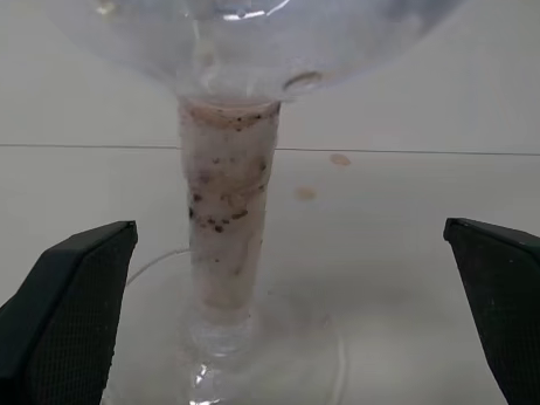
The stem @ <225, 215> and the spot at pixel <471, 292>: distance?
Options: 2.1 centimeters | 3.4 centimeters | 5.3 centimeters
=> 5.3 centimeters
The stem @ <225, 215> closer than 4.2 centimeters to the lens?
Options: No | Yes
=> No
In this photo, does the spot at pixel <516, 259> lie less than 4.5 centimeters from the point the shot was taken from?
Options: No | Yes
=> No
How much distance separates the camera from the spot at pixel <471, 292>?
Options: 14.4 centimeters | 9.6 centimeters | 32.1 centimeters | 21.5 centimeters
=> 9.6 centimeters
Which is farther from the spot the photo was taken from, the spot at pixel <347, 162> or the spot at pixel <249, 354>?
Options: the spot at pixel <249, 354> | the spot at pixel <347, 162>
=> the spot at pixel <347, 162>
Quick check: how far is the spot at pixel <225, 352> from the spot at pixel <249, 354>? In cm, please.
=> 0.8 centimeters.
Where along the depth axis is the spot at pixel <359, 402>, counting from the camera?
Options: 9.1 centimeters | 6.0 centimeters | 20.7 centimeters | 13.7 centimeters
=> 13.7 centimeters
Find the distance between the spot at pixel <225, 352> and the camera.
Options: 9.4 centimeters | 13.9 centimeters
=> 13.9 centimeters
